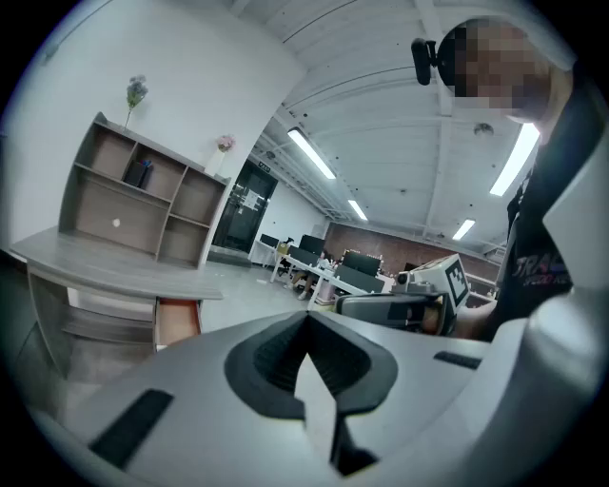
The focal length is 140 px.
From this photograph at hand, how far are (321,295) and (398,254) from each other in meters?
2.281

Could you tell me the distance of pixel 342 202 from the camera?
2.950 meters

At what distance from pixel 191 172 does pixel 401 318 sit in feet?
2.293

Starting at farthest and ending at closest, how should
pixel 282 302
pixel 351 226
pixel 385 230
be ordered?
pixel 351 226, pixel 385 230, pixel 282 302

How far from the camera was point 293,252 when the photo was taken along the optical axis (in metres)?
2.018

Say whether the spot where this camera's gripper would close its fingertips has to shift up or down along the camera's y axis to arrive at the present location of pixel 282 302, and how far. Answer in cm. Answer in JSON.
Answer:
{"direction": "down", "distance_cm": 65.2}

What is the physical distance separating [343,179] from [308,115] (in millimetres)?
1147

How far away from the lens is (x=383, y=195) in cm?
208.2

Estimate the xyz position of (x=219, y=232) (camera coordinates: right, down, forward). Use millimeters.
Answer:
(-1455, -199, 2211)

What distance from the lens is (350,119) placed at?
1001mm

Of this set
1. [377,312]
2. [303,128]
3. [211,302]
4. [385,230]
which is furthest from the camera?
[385,230]

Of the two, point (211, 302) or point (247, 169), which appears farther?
point (247, 169)

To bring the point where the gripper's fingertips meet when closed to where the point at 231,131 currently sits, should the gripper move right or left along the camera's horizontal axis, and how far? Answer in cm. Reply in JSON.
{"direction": "left", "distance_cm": 34.1}

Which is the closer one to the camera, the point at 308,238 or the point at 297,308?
the point at 297,308

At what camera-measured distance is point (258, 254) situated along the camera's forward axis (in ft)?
9.297

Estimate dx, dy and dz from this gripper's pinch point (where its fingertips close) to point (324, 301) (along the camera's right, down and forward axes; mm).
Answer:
(210, 621, 1518)

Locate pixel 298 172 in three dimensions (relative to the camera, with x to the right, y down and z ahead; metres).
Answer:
(-0.117, -1.157, 2.172)

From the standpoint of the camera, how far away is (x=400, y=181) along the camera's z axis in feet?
5.153

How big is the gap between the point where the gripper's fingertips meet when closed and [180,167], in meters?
0.660

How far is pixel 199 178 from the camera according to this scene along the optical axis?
1.556ft

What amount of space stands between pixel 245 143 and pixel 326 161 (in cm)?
148.0

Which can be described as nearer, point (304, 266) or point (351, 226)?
point (304, 266)

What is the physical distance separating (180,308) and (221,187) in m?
0.483

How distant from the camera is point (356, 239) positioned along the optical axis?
355.1 cm

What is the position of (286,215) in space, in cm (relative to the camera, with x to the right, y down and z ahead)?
(-40.6, -62.9, 306.8)

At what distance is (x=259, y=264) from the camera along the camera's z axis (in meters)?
2.900

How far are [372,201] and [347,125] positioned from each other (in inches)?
62.77
